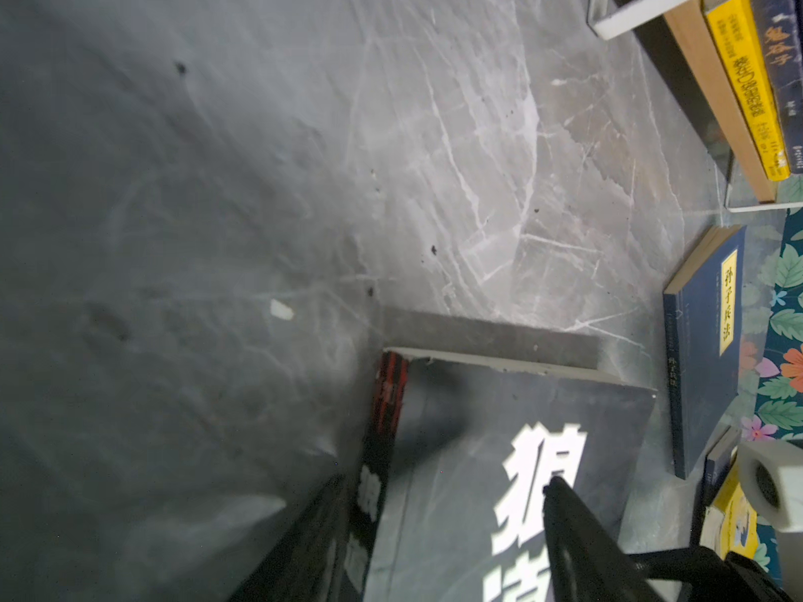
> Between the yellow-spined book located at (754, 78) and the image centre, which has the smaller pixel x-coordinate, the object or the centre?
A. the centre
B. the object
A
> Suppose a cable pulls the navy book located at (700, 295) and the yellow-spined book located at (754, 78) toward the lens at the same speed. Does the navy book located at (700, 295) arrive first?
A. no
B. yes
A
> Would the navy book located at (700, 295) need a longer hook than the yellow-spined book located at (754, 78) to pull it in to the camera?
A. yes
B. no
A
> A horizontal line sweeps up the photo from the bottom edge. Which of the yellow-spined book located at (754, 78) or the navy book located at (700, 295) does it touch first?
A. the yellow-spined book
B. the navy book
B
